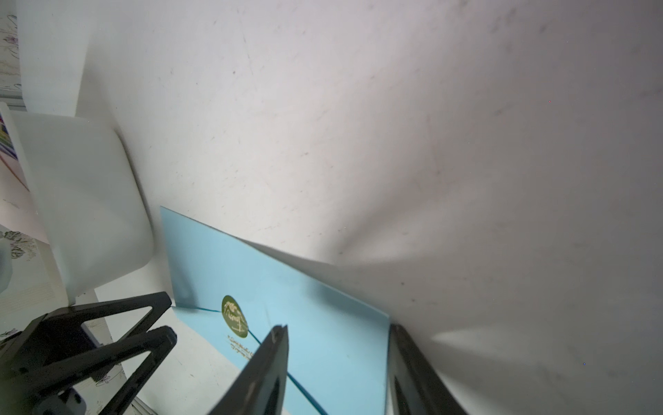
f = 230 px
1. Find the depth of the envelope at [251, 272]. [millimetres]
It's about 146 millimetres away.
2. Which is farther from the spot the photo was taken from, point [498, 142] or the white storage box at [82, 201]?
Looks like the white storage box at [82, 201].
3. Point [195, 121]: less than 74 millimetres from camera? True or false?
False.
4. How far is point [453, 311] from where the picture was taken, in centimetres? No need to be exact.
Looks like 8 centimetres.
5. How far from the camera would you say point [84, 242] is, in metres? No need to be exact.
Somewhere near 0.18 metres.
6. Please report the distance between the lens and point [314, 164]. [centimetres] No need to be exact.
10 centimetres.
